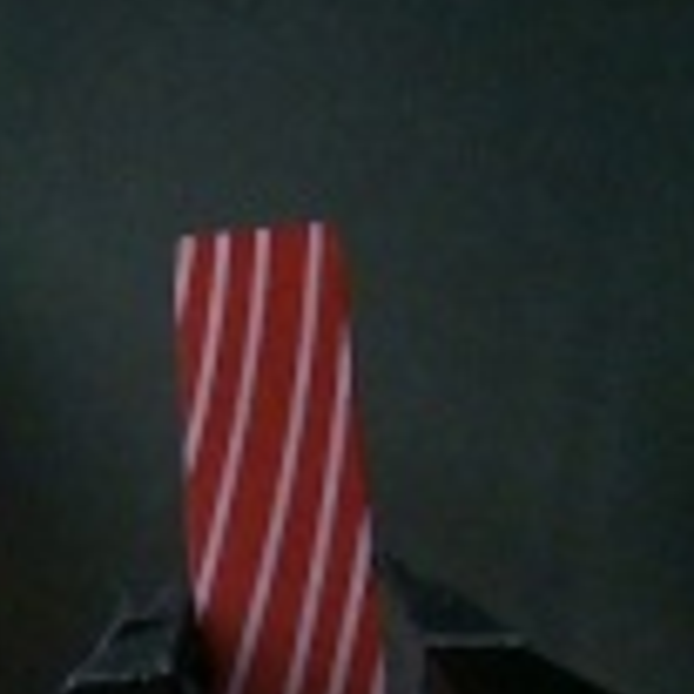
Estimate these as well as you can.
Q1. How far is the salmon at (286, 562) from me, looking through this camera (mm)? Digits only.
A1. 130

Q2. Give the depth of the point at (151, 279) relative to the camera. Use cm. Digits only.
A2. 27.6

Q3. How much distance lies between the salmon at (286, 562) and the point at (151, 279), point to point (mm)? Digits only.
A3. 156

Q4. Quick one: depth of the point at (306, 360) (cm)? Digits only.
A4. 13.7

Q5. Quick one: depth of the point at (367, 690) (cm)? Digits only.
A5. 12.7

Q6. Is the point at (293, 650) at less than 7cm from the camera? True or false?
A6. false

